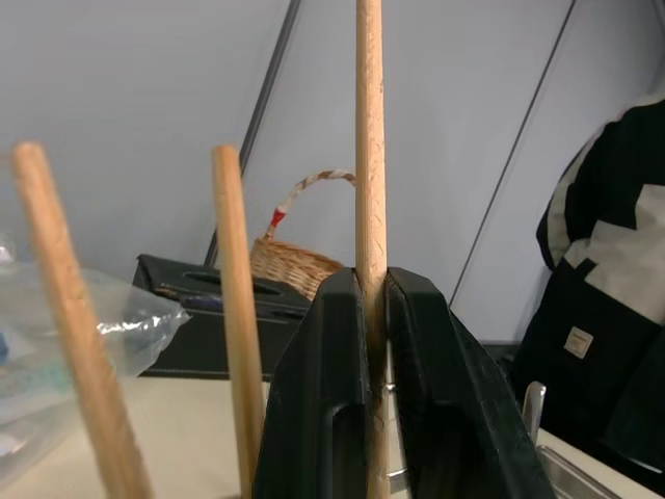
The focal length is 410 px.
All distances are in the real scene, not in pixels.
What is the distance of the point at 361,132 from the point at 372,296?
40 millimetres

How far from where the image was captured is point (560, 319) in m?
0.772

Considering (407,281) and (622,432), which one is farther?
(622,432)

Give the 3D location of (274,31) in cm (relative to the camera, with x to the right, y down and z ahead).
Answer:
(-11.8, -46.4, 85.7)

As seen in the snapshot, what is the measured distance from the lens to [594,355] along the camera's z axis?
0.699 meters

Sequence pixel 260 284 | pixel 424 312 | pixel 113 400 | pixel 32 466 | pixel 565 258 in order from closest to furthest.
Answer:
1. pixel 424 312
2. pixel 113 400
3. pixel 32 466
4. pixel 260 284
5. pixel 565 258

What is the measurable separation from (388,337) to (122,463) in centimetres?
6.1

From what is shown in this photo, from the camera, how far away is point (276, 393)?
62 mm

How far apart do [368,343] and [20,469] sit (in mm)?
277

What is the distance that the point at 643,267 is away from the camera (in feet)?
2.209

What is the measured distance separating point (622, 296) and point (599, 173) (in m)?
0.258

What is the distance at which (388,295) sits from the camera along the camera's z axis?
0.282 ft

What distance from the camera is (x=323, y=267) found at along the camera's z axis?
761 mm

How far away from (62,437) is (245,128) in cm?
72.1

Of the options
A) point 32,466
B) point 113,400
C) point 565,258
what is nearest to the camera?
point 113,400

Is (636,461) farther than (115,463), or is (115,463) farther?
(636,461)

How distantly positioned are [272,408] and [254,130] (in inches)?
35.69

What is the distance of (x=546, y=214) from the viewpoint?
34.90 inches

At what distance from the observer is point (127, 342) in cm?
29.6

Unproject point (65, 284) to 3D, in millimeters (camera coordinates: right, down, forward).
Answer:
(-60, 7, 93)

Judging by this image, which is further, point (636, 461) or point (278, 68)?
point (278, 68)

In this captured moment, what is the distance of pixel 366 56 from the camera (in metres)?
0.101

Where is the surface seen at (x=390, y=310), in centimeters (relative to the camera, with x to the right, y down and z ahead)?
(1.2, 1.2, 8.2)
